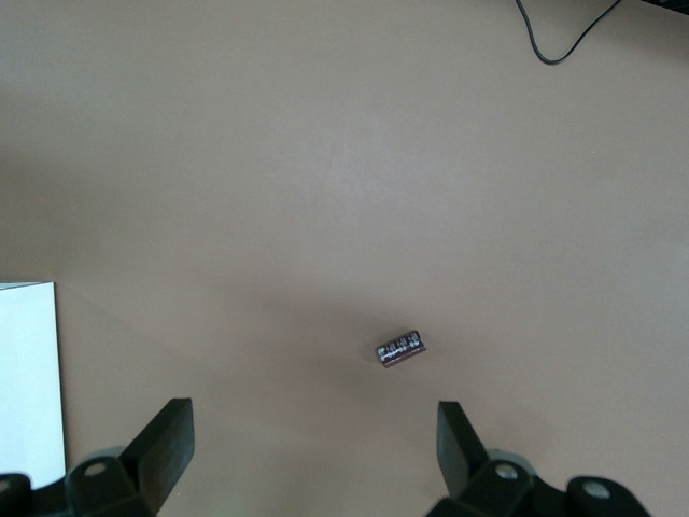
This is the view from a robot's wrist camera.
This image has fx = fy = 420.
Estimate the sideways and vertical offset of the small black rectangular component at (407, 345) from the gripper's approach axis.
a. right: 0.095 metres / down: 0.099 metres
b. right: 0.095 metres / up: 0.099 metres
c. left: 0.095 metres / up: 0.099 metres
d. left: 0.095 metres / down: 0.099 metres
a
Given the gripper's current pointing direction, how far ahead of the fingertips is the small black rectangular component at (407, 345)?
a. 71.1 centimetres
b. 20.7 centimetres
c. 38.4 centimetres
c
